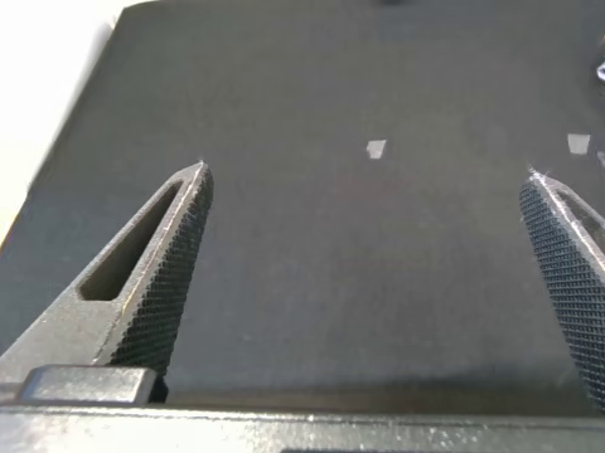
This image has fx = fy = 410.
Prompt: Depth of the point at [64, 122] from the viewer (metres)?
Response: approx. 0.489 metres

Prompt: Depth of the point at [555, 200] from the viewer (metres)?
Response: approx. 0.103 metres

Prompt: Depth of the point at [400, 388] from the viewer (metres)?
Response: approx. 0.267 metres

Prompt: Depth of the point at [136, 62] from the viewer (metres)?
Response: approx. 0.564 metres

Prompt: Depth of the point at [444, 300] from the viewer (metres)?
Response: approx. 0.304 metres

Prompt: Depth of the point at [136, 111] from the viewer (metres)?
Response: approx. 0.493 metres

